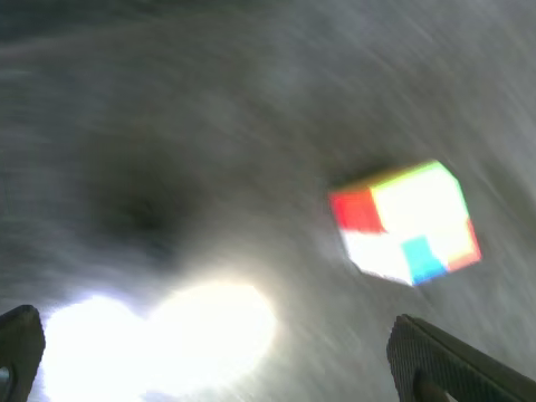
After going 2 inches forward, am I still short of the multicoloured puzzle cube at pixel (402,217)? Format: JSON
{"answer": true}
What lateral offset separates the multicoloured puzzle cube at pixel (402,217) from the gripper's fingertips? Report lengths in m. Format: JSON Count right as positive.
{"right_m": 0.099}
